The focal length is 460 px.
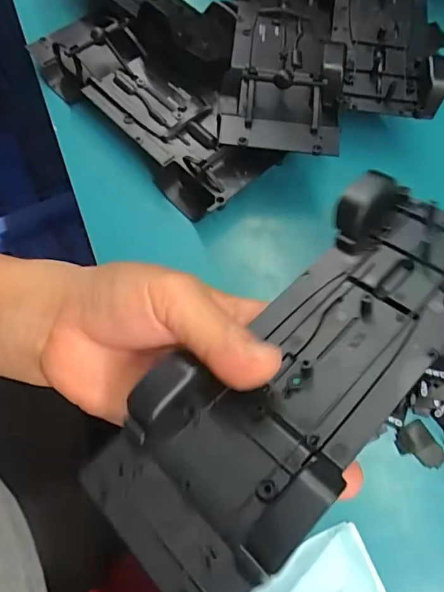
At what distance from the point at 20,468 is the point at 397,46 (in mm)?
469

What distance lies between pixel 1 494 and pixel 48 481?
10.3 centimetres

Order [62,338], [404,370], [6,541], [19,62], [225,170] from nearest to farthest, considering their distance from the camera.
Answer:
1. [404,370]
2. [62,338]
3. [225,170]
4. [6,541]
5. [19,62]

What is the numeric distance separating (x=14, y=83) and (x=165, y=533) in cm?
109.2

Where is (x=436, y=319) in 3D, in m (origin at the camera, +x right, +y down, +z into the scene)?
(0.088, 0.010, 0.185)

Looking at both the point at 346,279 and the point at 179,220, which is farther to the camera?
the point at 179,220

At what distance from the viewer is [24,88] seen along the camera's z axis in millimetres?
1008

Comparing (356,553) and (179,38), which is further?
(179,38)

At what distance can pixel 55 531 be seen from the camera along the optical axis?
0.433 m

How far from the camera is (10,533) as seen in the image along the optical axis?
0.315 metres

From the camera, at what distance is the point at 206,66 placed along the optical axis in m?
0.291

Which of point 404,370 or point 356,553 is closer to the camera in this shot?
point 404,370

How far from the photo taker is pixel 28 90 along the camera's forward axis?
100.9 cm

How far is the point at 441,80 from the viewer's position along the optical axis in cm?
27.1

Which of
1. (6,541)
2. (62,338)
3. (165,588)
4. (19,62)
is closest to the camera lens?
(165,588)

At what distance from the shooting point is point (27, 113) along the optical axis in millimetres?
1071

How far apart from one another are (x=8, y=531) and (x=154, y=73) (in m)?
0.320

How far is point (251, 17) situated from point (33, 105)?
2.877 feet

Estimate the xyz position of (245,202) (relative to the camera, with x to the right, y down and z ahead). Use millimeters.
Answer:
(15, -59, 285)

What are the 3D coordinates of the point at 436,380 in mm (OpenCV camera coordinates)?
(110, 43, 231)

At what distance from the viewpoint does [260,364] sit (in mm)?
166

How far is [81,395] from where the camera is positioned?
0.204 metres
